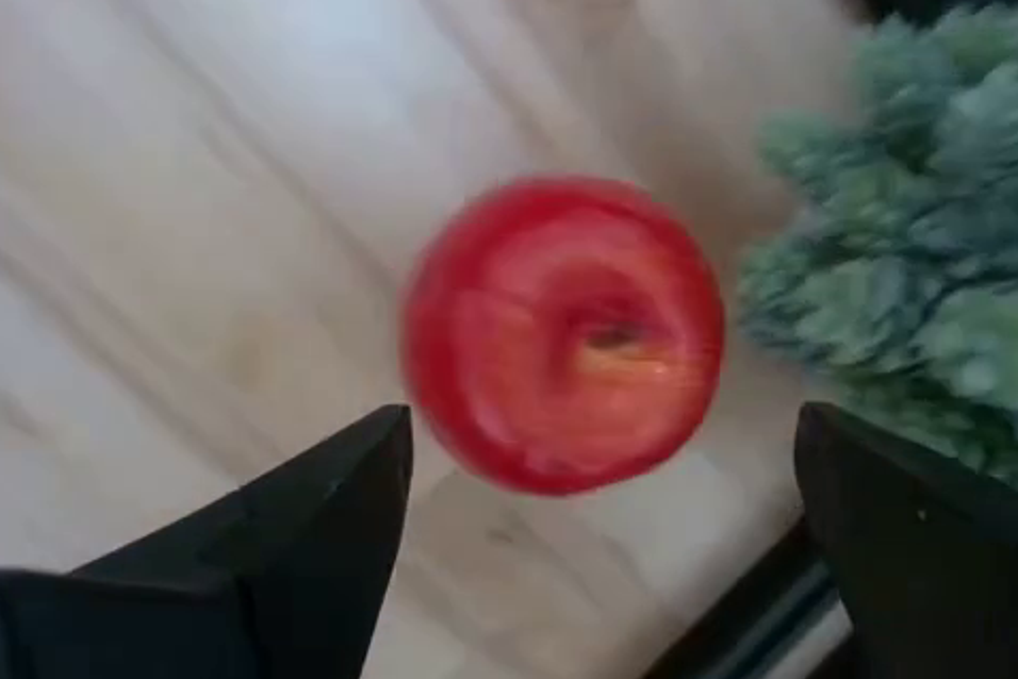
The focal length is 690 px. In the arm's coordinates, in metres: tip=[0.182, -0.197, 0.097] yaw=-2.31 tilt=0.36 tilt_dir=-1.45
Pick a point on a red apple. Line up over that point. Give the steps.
Red apple: at (565, 335)
Spot straight below the gripper: (541, 383)
Offset right in the picture ≈ 0.006 m
Offset up in the picture ≈ 0.011 m
Picture right, in the arm's axes = (cos(yaw), sin(yaw)) = (cos(-2.31), sin(-2.31)) = (-0.674, -0.739)
Picture up, in the arm's axes = (-sin(yaw), cos(yaw)) = (0.739, -0.674)
Move = offset right × picture right + offset up × picture up = 0.006 × (-0.674, -0.739) + 0.011 × (0.739, -0.674) = (0.004, -0.012) m
Target = tip + move = (0.182, -0.197) + (0.004, -0.012) = (0.186, -0.209) m
Distance to move = √(0.004² + (-0.012)²) = 0.013 m
Lined up before the move (within 0.02 m)? 0.013 < 0.02, so yes
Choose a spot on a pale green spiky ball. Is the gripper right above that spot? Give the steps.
Pale green spiky ball: at (1004, 294)
Spot straight below the gripper: (541, 383)
Offset right in the picture ≈ 0.074 m
Offset up in the picture ≈ 0.021 m
Picture right, in the arm's axes = (cos(yaw), sin(yaw)) = (cos(-2.31), sin(-2.31)) = (-0.674, -0.739)
Picture up, in the arm's axes = (-sin(yaw), cos(yaw)) = (0.739, -0.674)
Move = offset right × picture right + offset up × picture up = 0.074 × (-0.674, -0.739) + 0.021 × (0.739, -0.674) = (-0.034, -0.069) m
Target = tip + move = (0.182, -0.197) + (-0.034, -0.069) = (0.148, -0.266) m
Distance to move = √((-0.034)² + (-0.069)²) = 0.077 m
Lined up (within 0.02 m)? 0.077 ≥ 0.02, so no
